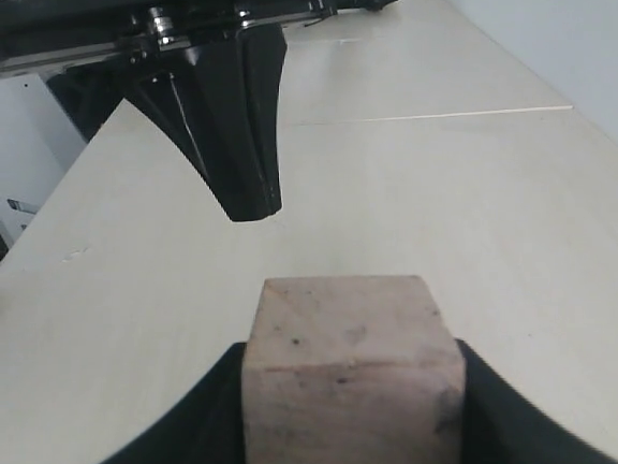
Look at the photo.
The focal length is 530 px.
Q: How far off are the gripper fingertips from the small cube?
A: approx. 3.3 centimeters
